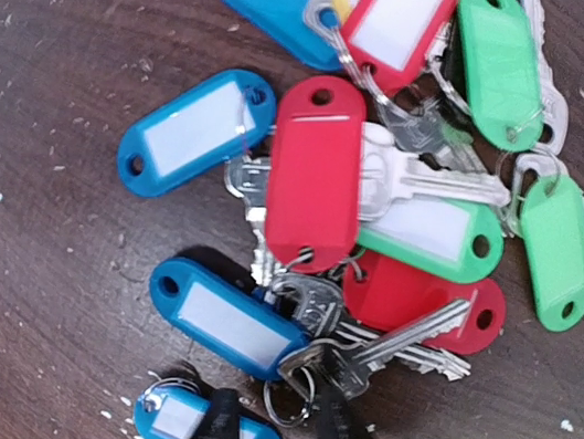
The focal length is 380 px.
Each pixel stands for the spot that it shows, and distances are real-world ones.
dist pixel [75, 382] to pixel [386, 380]: 10.7 centimeters
line length pixel [93, 158] to pixel [380, 97]: 8.4 centimeters
farther of pixel [75, 382] and pixel [304, 174]: pixel [75, 382]
distance camera to pixel [447, 143]: 8.9 centimeters
pixel [304, 174] → pixel [447, 143] length: 3.8 centimeters
range to pixel [516, 205]: 8.9 centimeters
pixel [380, 97] observed depth: 8.0 centimeters
depth of pixel [386, 380]: 10.1 centimeters
